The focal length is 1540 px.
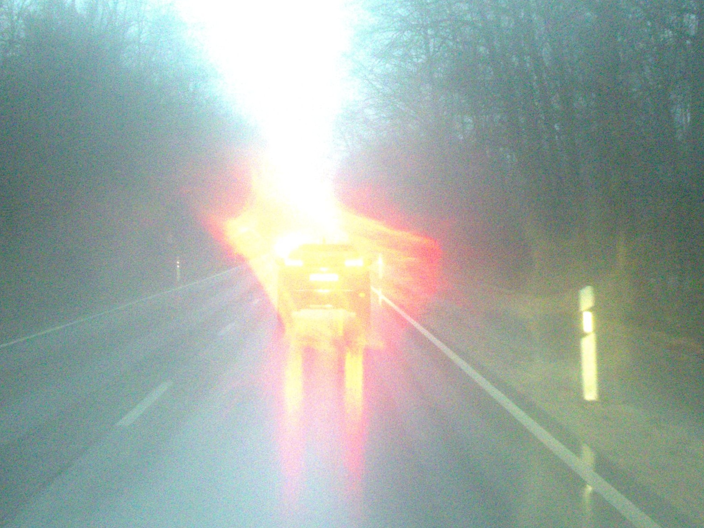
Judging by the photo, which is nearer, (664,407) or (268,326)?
(664,407)

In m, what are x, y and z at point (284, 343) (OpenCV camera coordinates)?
(-1.22, 1.43, 27.67)

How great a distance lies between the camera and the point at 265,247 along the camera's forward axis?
27.5m

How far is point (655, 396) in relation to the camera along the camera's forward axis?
14.3 metres

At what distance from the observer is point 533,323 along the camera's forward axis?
14.3m

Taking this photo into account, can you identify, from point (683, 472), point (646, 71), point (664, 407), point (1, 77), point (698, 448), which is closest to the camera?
point (683, 472)

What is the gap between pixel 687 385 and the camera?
14.3 m

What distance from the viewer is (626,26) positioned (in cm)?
3864

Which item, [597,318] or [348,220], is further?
[348,220]

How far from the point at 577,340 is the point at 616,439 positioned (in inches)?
90.7

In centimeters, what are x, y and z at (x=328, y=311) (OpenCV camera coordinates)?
(-43, 85, 2781)

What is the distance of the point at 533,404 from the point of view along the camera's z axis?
14691 mm

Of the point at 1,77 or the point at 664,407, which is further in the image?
the point at 1,77

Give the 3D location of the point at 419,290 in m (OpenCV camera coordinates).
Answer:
(1.21, 0.48, 27.70)

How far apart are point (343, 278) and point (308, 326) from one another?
1061 millimetres

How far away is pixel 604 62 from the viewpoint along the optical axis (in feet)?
129

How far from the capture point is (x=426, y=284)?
91.0ft

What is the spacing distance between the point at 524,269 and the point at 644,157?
25.4m

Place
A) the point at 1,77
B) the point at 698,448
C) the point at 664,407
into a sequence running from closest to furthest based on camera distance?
the point at 698,448
the point at 664,407
the point at 1,77

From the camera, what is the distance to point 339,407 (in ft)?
90.4

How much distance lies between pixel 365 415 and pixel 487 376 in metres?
10.2

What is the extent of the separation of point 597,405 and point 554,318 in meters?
0.90

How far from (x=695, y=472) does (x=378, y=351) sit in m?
17.6
